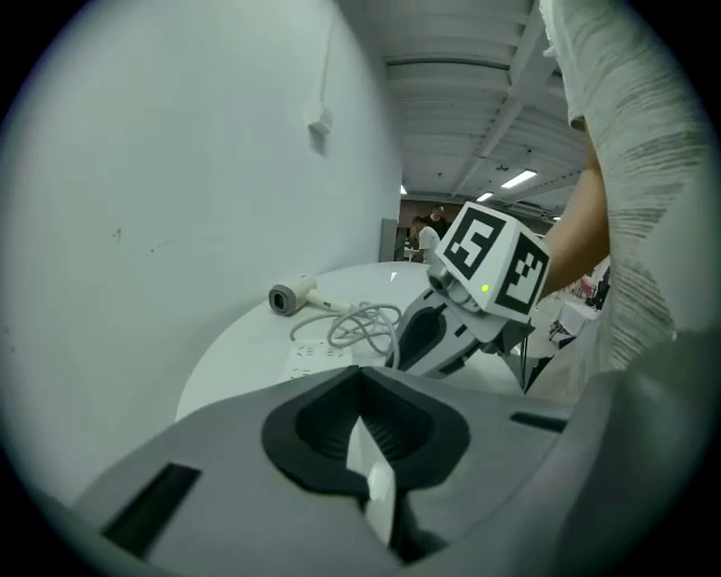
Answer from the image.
I need to know which is nearer the camera, pixel column 335, row 281 or the white hair dryer seen at column 291, row 296.
Answer: The white hair dryer seen at column 291, row 296.
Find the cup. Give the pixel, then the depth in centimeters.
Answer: I'd need a view that shows the cup, and this one doesn't.
